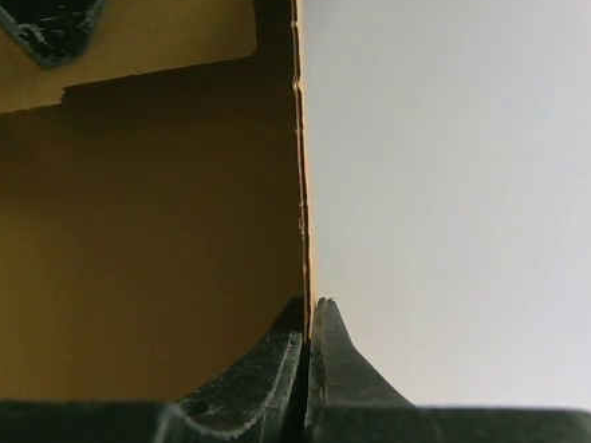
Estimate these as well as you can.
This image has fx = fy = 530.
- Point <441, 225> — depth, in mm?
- 647 mm
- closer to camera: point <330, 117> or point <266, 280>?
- point <266, 280>
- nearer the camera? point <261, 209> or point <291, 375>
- point <291, 375>
